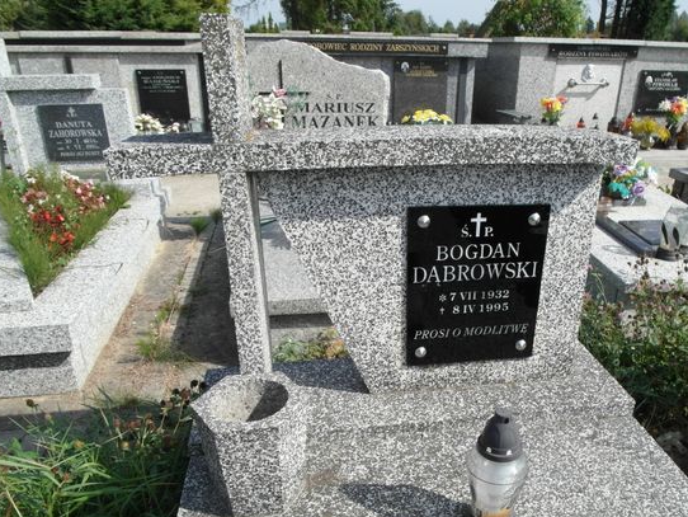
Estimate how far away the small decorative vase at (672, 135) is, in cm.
685.3
